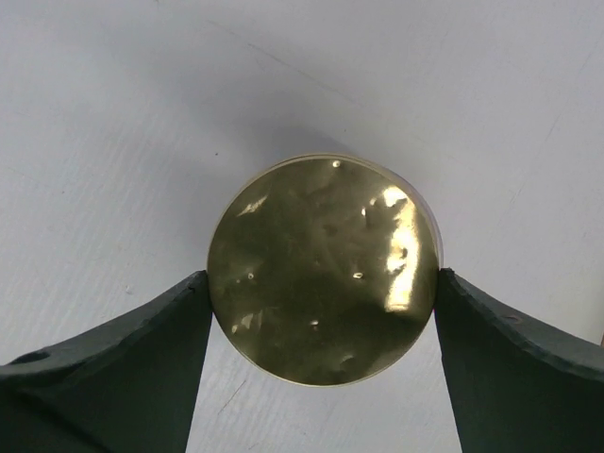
Q: Looking at this photo, what's the depth of pixel (x=381, y=192)? Report lengths in mm.
A: 131
Q: depth of pixel (x=117, y=174)
Report lengths in mm.
A: 209
Q: Work out how far pixel (x=221, y=37) is from the camera's viewpoint. Report lengths in mm.
A: 206
